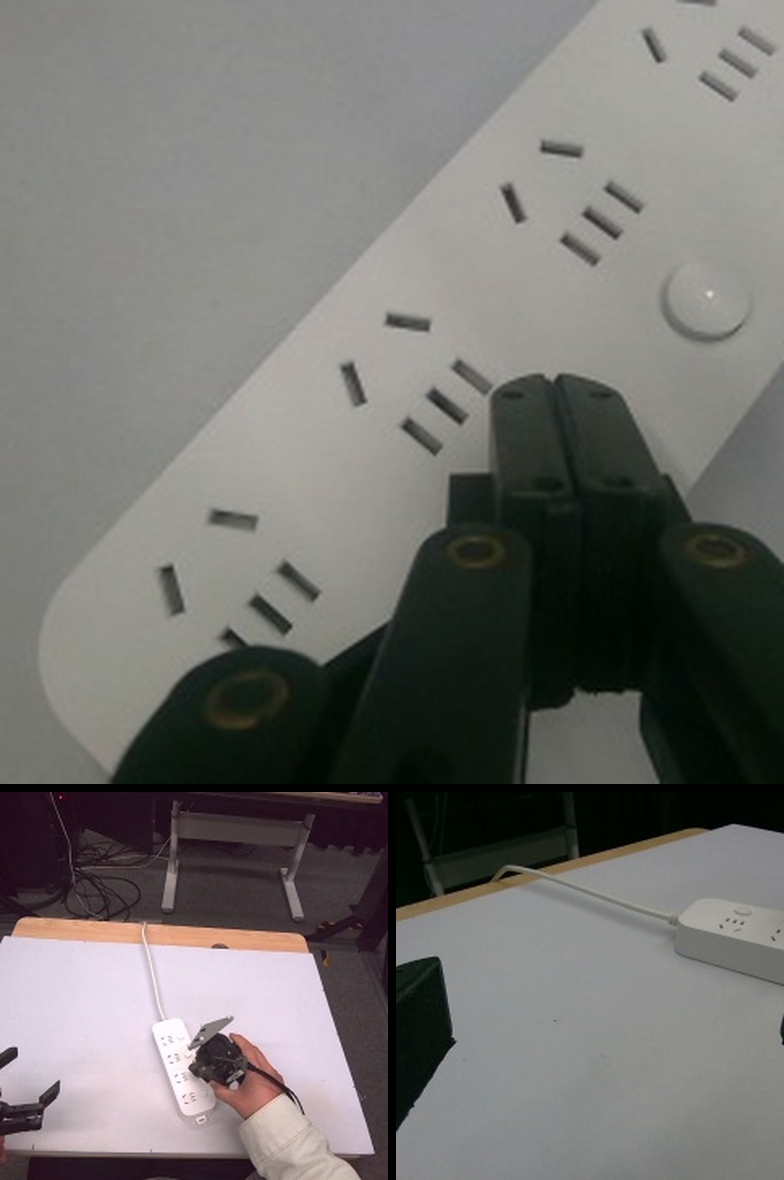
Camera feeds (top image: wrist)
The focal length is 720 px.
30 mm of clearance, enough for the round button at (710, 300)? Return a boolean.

true

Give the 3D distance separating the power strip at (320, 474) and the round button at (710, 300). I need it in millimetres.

about 71 mm

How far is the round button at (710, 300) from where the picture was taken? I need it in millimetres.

about 120 mm

